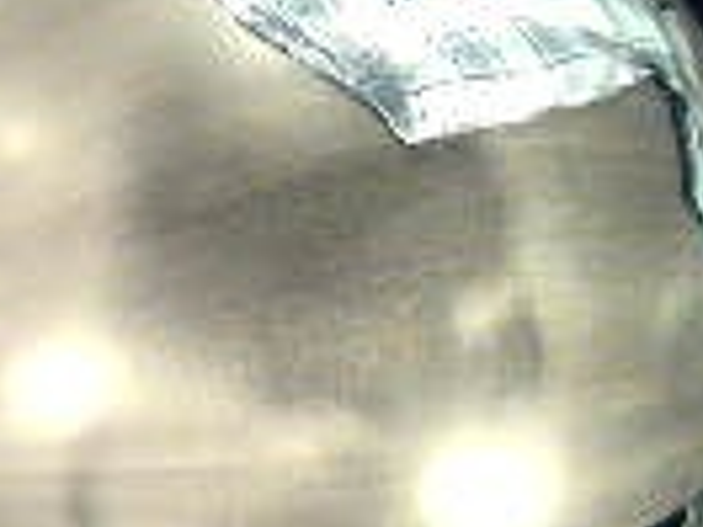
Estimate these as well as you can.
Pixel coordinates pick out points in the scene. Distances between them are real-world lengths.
How far apart, point to point, are the spot at x=87, y=476 and the spot at x=7, y=359? Round it. Tell me briefly.
Answer: Roughly 10 centimetres in a straight line.
How far apart, point to point, are the spot at x=151, y=476 and the spot at x=141, y=391? Round it. Tell me briefly.
Answer: Roughly 6 centimetres in a straight line.
How far apart, point to point, are the spot at x=82, y=508 and the spot at x=189, y=50? Round it. Tell me briefly.
Answer: Roughly 31 centimetres in a straight line.
Tell me the distance from the camera to the spot at x=141, y=391. Round it. Answer in a sentence.
Answer: It's roughly 20 centimetres from the lens.
At what distance from the camera does the spot at x=82, y=508 appear? Round it. Tell me briefly.
Answer: 19 centimetres.
Distance of the spot at x=359, y=481 from the lens? Round it. Answer in a sentence.
Answer: It's 22 centimetres away.
Quick one: depth of the spot at x=151, y=476? Round it. Tell me briefly.
Answer: Close to 20 centimetres.
